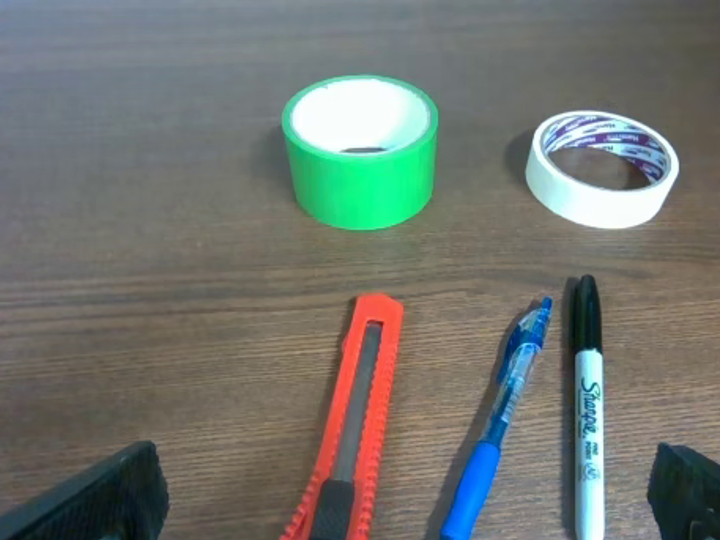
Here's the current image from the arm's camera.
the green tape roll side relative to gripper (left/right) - Left.
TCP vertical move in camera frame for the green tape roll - Up.
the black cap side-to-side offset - 83 mm to the right.
